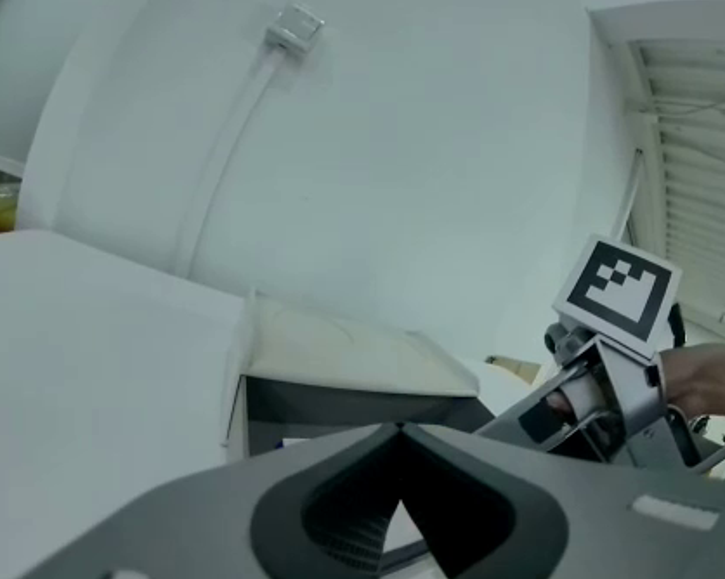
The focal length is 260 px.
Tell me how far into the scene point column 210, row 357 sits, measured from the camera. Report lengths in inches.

11.5

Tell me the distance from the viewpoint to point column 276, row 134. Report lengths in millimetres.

465

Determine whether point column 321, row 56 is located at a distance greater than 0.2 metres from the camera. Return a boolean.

true

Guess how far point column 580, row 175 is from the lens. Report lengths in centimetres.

90.7

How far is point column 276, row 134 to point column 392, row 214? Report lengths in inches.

12.3

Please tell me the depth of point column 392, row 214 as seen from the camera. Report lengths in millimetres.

618

